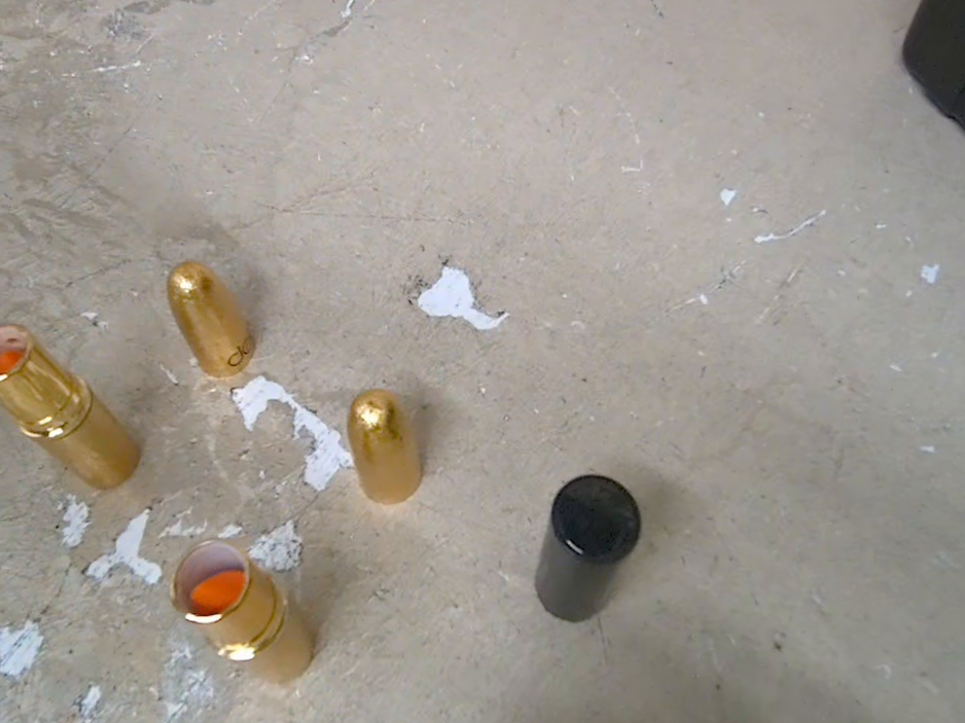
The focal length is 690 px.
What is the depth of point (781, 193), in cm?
26.0
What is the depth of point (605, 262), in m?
0.25
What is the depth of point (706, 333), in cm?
23.2
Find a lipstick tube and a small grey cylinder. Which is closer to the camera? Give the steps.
Lipstick tube: pixel (40, 392), depth ≈ 17.5 cm
Small grey cylinder: pixel (596, 516), depth ≈ 15.4 cm
Comparison: 15.4 < 17.5
Closer to the camera: small grey cylinder
